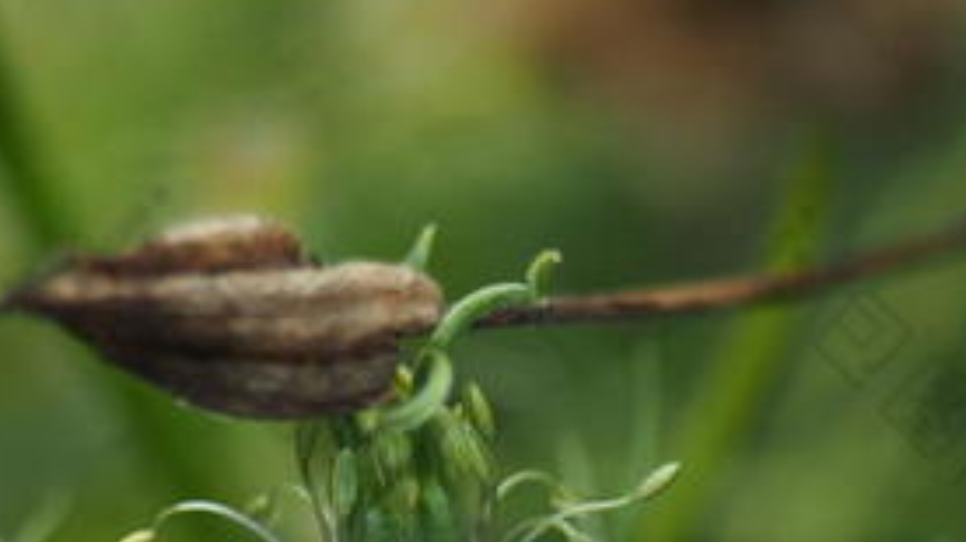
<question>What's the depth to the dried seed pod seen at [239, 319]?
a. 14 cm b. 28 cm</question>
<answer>a.</answer>
